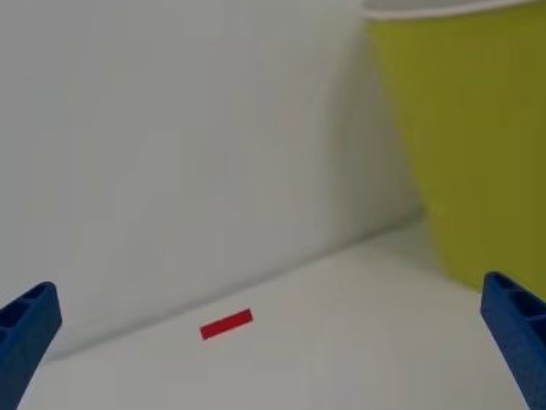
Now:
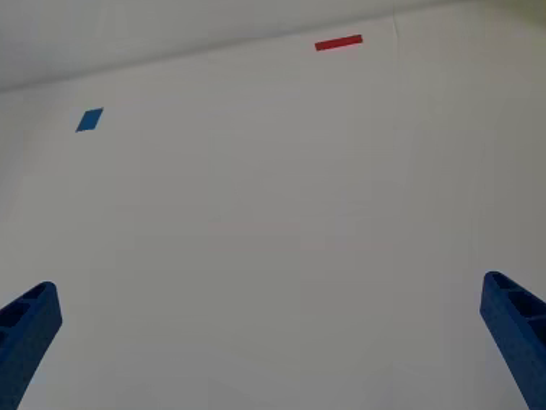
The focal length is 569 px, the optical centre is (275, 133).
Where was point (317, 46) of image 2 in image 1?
[203, 332]
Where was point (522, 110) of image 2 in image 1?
[445, 408]
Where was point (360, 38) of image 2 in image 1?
[248, 314]
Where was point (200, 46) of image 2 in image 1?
[63, 348]
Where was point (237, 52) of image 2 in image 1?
[109, 350]
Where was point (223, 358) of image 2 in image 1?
out of view
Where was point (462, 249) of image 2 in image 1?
out of view
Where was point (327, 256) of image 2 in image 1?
out of view
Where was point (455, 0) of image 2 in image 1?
[340, 248]
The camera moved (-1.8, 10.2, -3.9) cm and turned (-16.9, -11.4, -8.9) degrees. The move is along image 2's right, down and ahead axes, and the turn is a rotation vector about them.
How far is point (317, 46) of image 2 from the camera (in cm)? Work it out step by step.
In image 1: (203, 332)
Lens distortion: small
Corrected for the turn = (203, 332) rotated by (16.9, 11.4, 8.9) degrees = (302, 152)
Disparity in y = 152 - 46 = 106 px
Pixels from centre = 152 - 133 = 19 px
Depth = (focal length * move down - pixels from centre * move ahead) / disparity = (569 * 10.2 - 19 * (-3.9)) / 106 = (5803.8 - (-74.1)) / 106 = 5877.9 / 106 = 55.5 cm
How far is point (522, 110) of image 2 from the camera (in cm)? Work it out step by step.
In image 1: (445, 408)
Lens distortion: small
Corrected for the turn = (445, 408) rotated by (16.9, 11.4, 8.9) degrees = (521, 264)
Disparity in y = 264 - 110 = 154 px
Pixels from centre = 264 - 133 = 131 px
Depth = (focal length * move down - pixels from centre * move ahead) / disparity = (569 * 10.2 - 131 * (-3.9)) / 154 = (5803.8 - (-510.9)) / 154 = 6314.7 / 154 = 41.0 cm
